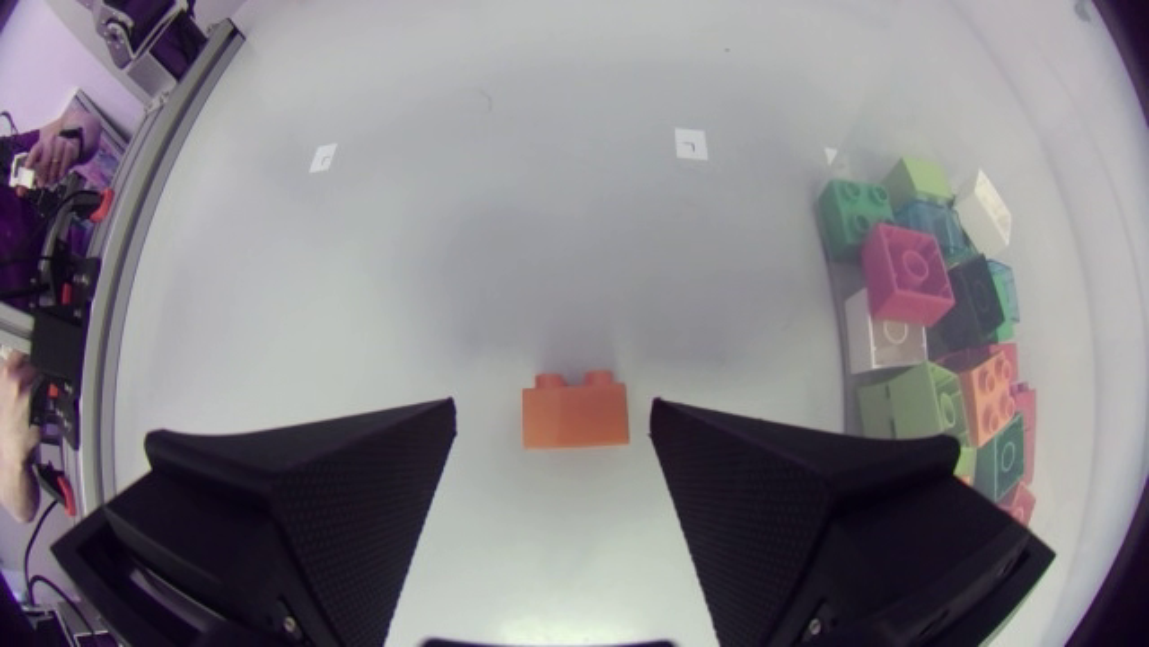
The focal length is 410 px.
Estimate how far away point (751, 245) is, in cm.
15.9
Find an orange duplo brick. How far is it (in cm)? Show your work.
Pixel: (575, 412)
Edge pixels: (523, 412), (625, 406)
Apparent span = sqrt((625 - 523)^2 + (412 - 406)^2) = 102 px
Real span: about 3.0 cm
Depth = focal length * real span / apparent span = 410 * 3.0 / 102 = 12.1 cm
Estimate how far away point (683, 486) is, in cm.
8.7
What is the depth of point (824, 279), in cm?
15.1
